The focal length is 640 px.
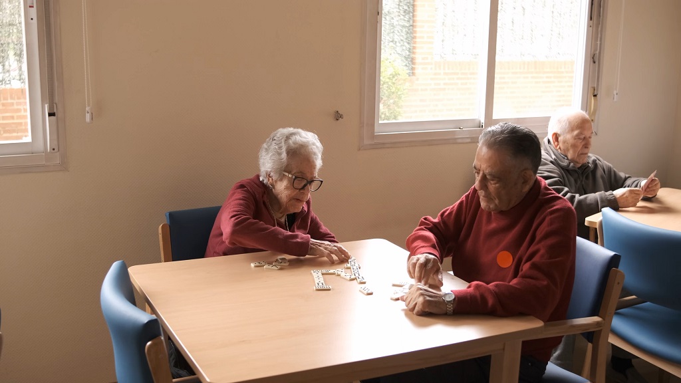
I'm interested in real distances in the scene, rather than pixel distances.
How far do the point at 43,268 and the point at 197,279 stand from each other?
1.13 meters

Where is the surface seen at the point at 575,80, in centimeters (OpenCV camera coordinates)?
(165, -78, 450)

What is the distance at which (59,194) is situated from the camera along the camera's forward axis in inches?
116

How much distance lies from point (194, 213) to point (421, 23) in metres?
1.85

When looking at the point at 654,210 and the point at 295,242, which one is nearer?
the point at 295,242

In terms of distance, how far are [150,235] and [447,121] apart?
6.37ft

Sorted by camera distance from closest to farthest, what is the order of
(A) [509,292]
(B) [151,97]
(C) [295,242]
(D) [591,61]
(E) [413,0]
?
(A) [509,292] < (C) [295,242] < (B) [151,97] < (E) [413,0] < (D) [591,61]

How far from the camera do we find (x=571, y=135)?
3.83 meters

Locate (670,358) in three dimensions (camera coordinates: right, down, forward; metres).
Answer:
(1.25, 0.63, 2.43)

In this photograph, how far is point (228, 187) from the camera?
332cm

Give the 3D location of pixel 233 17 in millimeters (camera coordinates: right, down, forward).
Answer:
(-530, -864, 3182)

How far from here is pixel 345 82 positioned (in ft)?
11.6

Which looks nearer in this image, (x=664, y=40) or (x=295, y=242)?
(x=295, y=242)

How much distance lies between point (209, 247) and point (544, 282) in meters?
1.43

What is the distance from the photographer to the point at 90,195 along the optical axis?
9.86ft

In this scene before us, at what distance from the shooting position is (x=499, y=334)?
1.80 m

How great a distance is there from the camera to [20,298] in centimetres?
293

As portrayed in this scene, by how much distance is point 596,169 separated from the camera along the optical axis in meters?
3.99

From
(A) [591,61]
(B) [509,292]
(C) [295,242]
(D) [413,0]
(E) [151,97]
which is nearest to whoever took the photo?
(B) [509,292]

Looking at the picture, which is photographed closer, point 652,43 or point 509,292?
point 509,292

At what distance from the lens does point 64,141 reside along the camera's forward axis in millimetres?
2898

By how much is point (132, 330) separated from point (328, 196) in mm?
2130

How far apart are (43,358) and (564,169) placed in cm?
304
